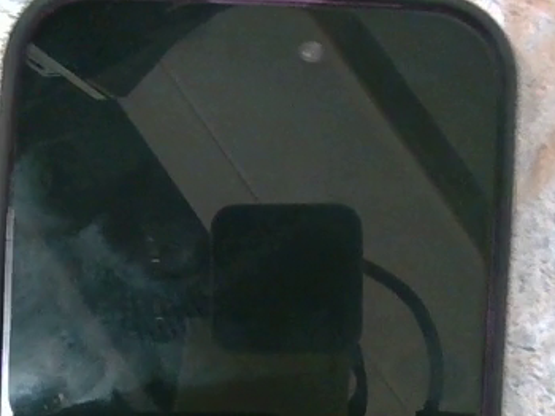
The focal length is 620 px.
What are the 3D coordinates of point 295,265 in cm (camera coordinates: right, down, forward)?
(0.2, 0.8, 8.9)

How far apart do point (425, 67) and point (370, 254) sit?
1.09 inches

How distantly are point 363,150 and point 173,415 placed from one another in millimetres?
46

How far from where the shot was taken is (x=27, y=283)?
0.086 m

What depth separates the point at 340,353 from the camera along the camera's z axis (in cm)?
8.8

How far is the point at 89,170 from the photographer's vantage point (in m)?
0.088

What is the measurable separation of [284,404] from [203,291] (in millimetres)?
20

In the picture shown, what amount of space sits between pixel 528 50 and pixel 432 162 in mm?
29

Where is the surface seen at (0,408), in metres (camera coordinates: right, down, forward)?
(-0.040, 0.029, 0.084)

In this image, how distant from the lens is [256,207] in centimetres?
8.9

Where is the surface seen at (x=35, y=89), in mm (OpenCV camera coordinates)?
(-35, -17, 89)

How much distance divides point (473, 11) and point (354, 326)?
0.049 metres

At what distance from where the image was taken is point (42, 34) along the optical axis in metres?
0.090

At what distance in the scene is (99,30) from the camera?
0.090m

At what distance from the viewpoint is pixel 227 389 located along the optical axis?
8.6 centimetres

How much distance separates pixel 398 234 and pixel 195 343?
0.033 metres

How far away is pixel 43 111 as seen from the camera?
89 millimetres

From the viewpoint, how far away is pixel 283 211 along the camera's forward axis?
89 mm
